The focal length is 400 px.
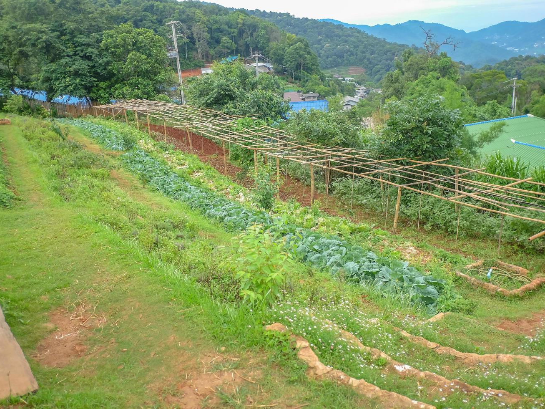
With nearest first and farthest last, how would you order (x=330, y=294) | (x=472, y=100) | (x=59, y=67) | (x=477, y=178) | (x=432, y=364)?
(x=432, y=364), (x=330, y=294), (x=477, y=178), (x=59, y=67), (x=472, y=100)

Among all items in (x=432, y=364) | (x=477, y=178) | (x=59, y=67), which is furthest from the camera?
(x=59, y=67)

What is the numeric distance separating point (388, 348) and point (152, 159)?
1316 centimetres

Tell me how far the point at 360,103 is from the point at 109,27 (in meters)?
26.4

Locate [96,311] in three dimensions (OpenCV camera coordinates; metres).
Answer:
(-2.26, 1.37, 5.09)

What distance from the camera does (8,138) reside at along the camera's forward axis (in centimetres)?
1737

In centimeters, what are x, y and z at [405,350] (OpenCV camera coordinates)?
(151, 167, 455)

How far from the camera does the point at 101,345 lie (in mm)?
4425

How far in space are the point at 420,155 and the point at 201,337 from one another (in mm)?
9581

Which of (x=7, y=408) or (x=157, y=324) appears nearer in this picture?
(x=7, y=408)

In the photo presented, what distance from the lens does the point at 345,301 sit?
216 inches

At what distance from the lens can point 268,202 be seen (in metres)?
9.87

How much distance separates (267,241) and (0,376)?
10.0 ft

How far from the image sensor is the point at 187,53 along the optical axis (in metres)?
54.6

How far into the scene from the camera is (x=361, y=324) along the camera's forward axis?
15.8 feet

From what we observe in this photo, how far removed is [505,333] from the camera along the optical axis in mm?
5375

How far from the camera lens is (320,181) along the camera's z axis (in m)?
13.7

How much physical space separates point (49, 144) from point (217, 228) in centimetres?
948

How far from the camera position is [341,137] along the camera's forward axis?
14.2m

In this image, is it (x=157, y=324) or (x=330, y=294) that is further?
(x=330, y=294)

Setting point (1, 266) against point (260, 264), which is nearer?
point (260, 264)

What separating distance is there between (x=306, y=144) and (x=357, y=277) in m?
8.53

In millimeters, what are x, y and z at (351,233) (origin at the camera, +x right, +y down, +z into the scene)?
(1833, 674, 9275)
